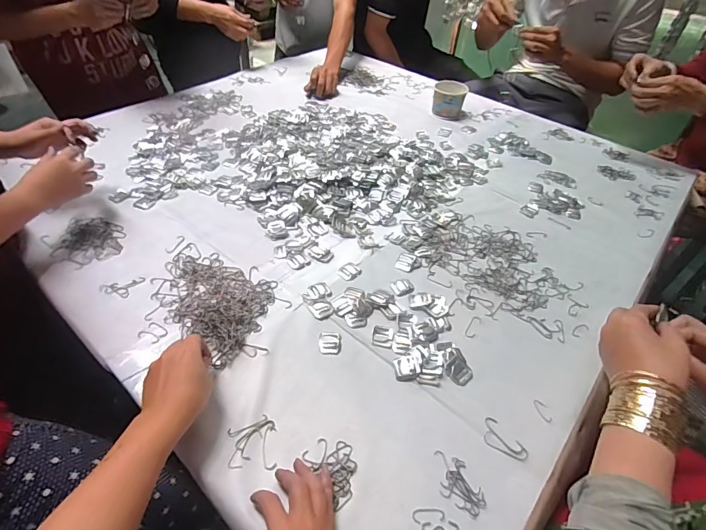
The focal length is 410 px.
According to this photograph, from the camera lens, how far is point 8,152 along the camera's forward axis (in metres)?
0.701

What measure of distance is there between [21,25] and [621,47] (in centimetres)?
166.6

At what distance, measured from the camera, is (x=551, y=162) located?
100.7cm

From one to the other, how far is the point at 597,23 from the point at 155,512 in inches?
63.74

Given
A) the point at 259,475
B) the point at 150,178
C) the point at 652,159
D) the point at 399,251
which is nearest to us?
the point at 259,475

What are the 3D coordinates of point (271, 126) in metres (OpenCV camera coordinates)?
(-0.207, -0.353, 1.051)

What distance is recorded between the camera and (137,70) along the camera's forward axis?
124.3 centimetres

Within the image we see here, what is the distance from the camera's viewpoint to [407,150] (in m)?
0.946

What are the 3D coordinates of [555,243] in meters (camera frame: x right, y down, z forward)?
(0.386, -0.042, 0.787)

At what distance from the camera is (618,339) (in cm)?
42.8

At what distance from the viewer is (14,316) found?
2.288ft

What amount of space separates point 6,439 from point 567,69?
5.460ft

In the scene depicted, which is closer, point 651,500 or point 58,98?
point 651,500

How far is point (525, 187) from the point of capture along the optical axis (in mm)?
923

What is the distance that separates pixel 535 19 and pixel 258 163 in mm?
1098

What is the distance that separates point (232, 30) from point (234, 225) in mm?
851

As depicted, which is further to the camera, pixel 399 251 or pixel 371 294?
pixel 399 251

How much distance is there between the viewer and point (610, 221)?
85.0 cm

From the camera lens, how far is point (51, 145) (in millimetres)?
699

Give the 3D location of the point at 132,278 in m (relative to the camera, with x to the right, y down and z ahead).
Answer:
(-0.353, 0.022, 0.661)

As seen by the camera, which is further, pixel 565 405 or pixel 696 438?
pixel 696 438

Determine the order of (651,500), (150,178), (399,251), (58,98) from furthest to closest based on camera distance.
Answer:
1. (58,98)
2. (150,178)
3. (399,251)
4. (651,500)

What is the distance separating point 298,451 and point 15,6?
1.293m
